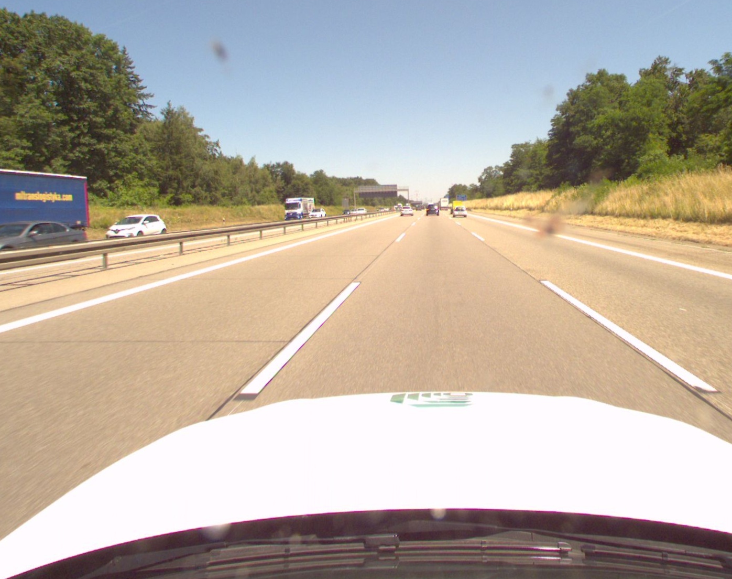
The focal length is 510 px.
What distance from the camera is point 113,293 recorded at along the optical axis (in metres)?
9.83

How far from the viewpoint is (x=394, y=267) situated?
12607 mm

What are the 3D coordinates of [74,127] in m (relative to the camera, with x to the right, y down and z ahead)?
(-33.44, -18.80, 61.15)

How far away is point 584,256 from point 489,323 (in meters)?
8.90

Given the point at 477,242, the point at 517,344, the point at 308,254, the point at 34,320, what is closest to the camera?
the point at 517,344

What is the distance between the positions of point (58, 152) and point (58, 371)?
64787mm

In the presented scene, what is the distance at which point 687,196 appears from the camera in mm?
22960

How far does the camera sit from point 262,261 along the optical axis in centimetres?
1487

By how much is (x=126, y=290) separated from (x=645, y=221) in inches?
981

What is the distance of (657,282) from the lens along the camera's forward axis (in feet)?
30.1

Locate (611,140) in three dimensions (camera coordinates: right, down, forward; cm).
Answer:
(3542, -2070, 6684)

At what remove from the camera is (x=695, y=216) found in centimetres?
2112

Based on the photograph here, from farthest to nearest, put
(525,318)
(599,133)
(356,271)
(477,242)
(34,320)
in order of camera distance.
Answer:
(599,133), (477,242), (356,271), (34,320), (525,318)

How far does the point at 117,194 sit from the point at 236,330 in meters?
56.5

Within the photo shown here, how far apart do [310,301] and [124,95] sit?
71155 mm

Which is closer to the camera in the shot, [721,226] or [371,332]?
[371,332]

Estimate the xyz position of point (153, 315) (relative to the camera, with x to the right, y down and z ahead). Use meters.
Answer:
(-2.91, 0.31, 7.73)

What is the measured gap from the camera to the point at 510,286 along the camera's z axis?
9.23m

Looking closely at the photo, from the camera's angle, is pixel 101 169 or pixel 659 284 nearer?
pixel 659 284

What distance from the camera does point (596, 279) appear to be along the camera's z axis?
32.1ft

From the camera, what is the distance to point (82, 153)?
60226 millimetres

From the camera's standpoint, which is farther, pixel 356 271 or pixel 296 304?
pixel 356 271

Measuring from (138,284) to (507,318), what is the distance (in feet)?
25.1
